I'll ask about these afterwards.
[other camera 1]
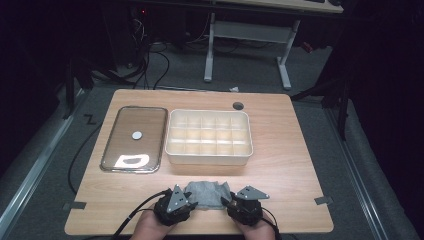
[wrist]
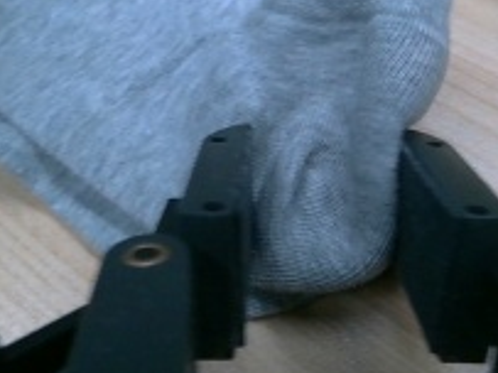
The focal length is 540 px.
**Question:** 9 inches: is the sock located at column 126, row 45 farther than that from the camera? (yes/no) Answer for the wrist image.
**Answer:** No.

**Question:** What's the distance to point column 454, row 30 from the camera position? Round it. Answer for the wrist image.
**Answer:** Roughly 5 inches.

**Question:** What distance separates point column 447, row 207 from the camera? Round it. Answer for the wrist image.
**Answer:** Roughly 3 inches.

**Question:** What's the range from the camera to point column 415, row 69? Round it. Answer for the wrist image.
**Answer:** Roughly 4 inches.

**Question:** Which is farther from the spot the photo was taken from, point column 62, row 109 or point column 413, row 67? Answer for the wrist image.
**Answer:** Point column 62, row 109.

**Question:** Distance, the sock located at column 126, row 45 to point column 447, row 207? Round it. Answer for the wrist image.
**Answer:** Roughly 4 inches.

